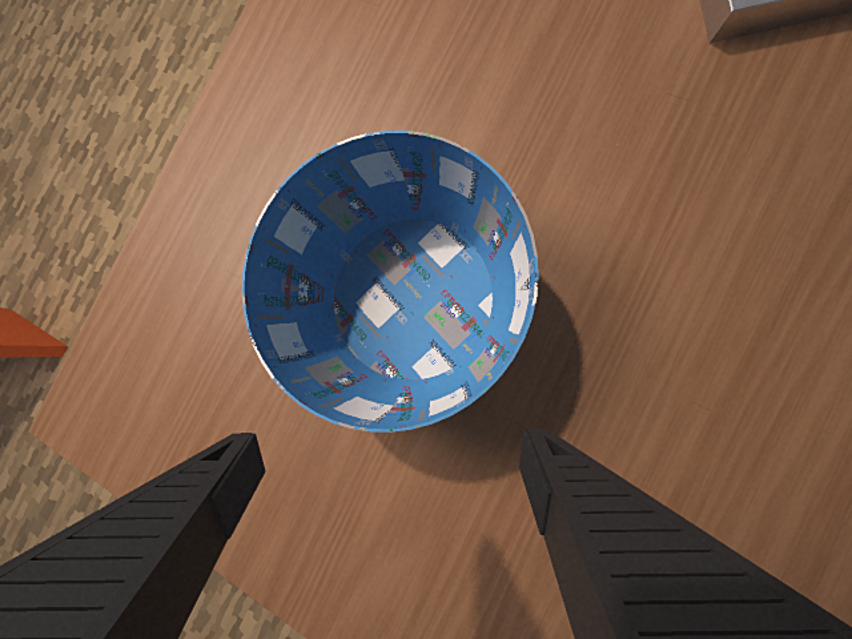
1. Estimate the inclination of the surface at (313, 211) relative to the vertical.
11 degrees
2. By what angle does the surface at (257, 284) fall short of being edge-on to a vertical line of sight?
4 degrees
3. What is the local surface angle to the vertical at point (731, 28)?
0 degrees
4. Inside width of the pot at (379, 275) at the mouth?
13 cm
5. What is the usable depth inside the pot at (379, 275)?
6 cm
